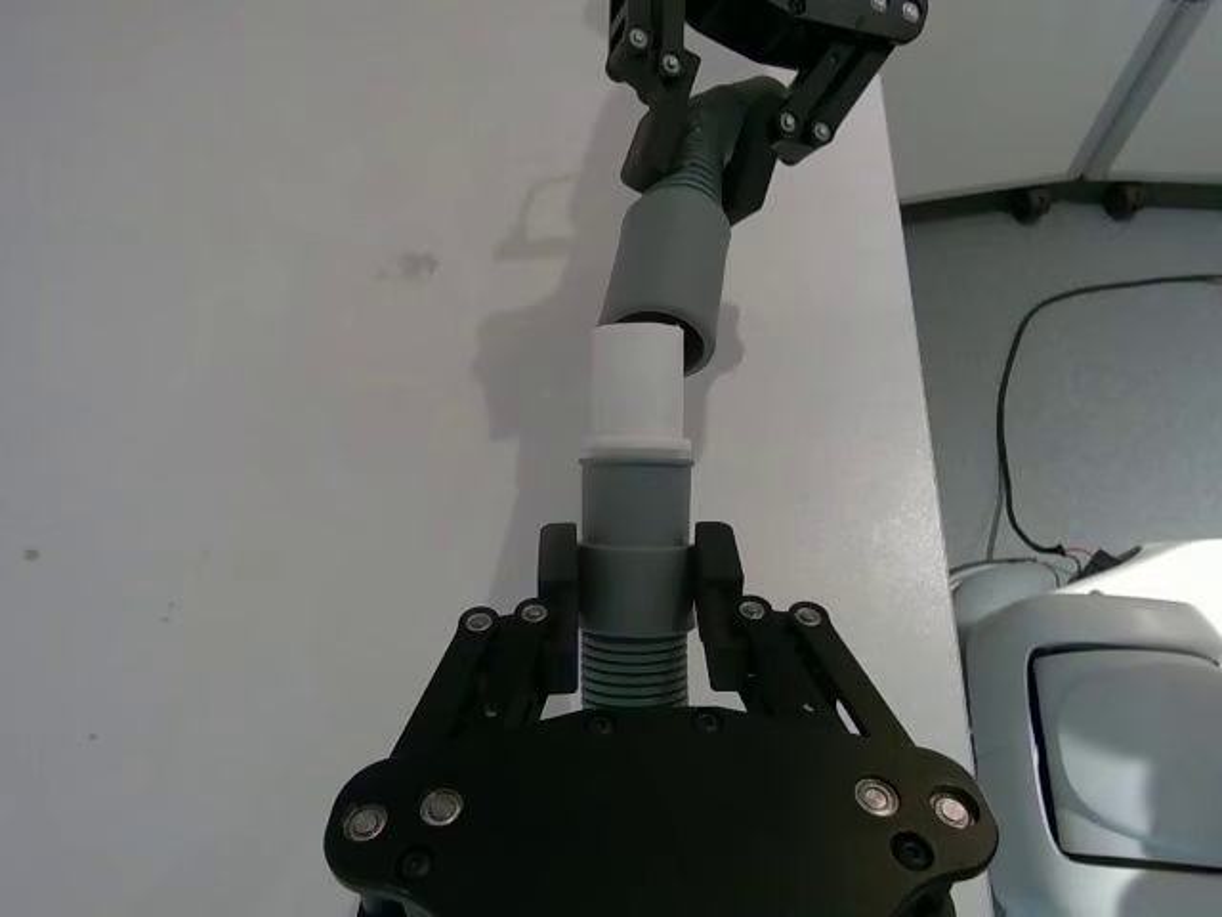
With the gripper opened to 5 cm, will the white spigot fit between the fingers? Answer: yes
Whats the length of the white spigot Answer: Roughly 3.1 cm at its longest.
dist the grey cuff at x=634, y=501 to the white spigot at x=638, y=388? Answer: Just about 2.6 cm.
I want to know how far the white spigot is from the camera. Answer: It's about 17.2 cm away.
